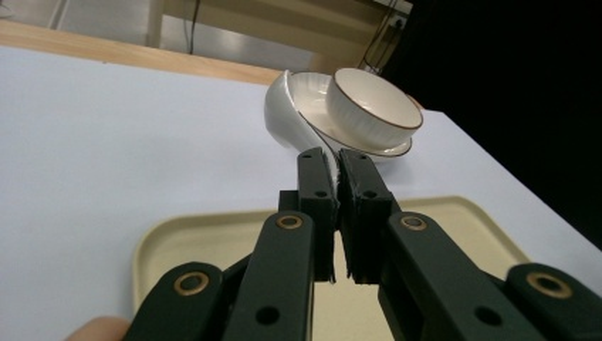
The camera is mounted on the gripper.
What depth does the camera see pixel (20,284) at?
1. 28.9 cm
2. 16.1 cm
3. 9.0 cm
2.
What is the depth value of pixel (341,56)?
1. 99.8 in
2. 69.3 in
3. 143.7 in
2.
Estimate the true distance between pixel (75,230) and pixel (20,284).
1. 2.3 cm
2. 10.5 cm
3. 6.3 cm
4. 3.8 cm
4.
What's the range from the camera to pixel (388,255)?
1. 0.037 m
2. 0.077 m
2.
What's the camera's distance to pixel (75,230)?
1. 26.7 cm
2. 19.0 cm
2.
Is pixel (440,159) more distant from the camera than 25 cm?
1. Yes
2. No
1.
